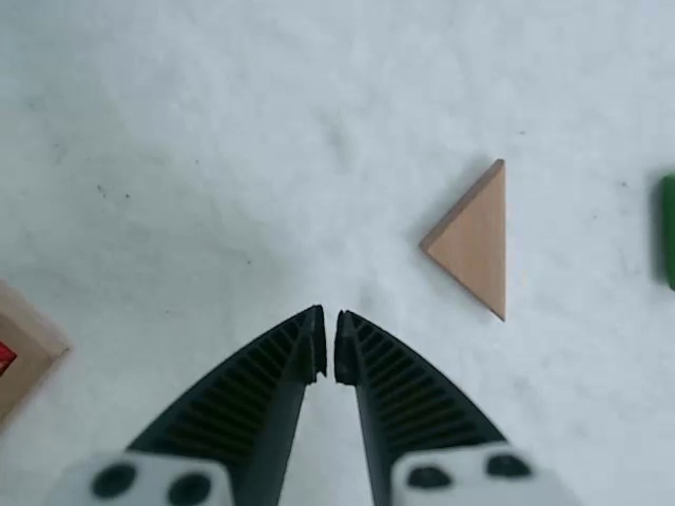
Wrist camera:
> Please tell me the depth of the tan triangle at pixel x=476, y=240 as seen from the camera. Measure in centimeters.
About 13.9cm from the camera.
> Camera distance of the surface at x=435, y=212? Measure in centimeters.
I'd say 14.4cm.
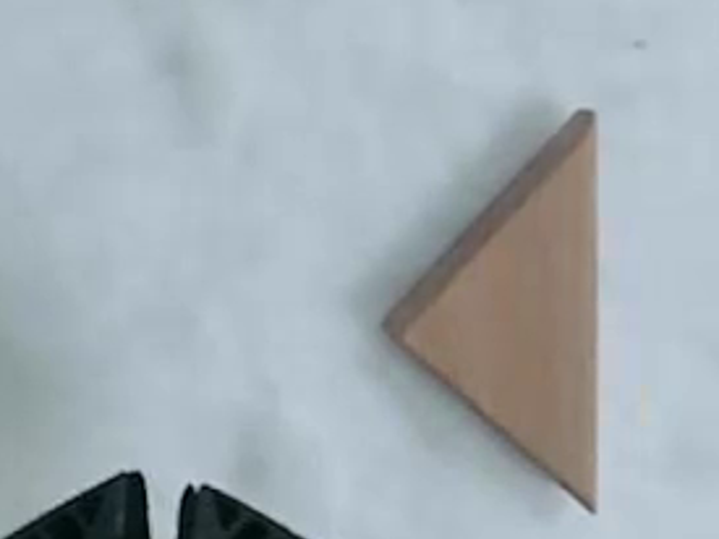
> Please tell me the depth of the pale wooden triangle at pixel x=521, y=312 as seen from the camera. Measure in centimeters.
About 14.2cm from the camera.
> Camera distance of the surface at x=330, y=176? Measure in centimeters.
I'd say 14.4cm.
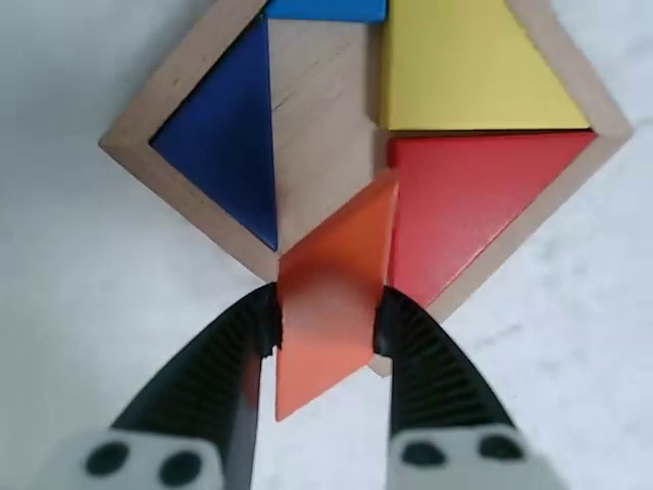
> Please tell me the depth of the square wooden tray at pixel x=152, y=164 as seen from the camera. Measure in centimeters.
About 14.1cm from the camera.
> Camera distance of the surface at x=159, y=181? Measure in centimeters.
I'd say 14.2cm.
